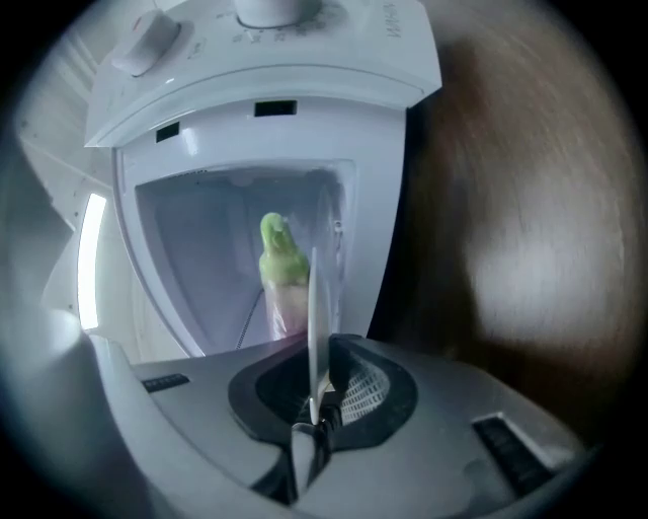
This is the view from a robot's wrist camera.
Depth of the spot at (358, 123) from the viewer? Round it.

7 cm

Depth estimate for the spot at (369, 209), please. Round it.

10 cm

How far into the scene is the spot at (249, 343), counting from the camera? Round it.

26 cm

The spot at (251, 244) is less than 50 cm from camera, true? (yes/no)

yes

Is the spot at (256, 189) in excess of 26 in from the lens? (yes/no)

no

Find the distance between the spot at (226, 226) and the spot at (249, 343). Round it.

23 cm

